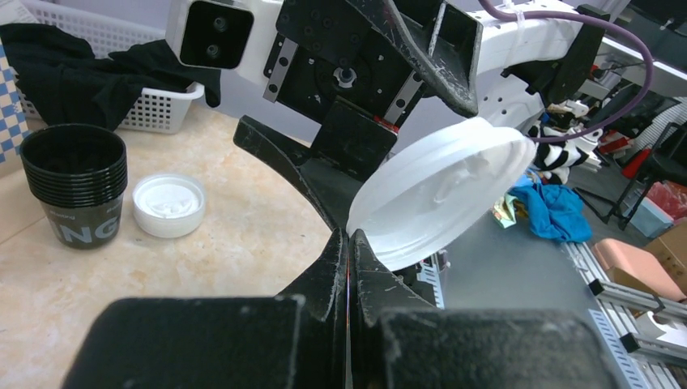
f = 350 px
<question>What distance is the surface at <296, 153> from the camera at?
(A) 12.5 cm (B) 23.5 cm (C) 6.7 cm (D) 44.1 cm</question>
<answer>B</answer>
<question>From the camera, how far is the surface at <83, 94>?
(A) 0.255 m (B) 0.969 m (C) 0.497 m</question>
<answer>C</answer>
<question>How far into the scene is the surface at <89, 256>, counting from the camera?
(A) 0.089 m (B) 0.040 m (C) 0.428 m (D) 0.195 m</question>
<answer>C</answer>
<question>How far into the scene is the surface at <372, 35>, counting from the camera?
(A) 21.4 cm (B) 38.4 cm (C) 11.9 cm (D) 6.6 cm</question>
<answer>A</answer>
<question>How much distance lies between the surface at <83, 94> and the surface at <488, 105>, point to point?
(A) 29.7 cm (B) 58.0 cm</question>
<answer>B</answer>
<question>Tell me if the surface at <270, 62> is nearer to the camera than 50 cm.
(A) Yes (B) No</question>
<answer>A</answer>
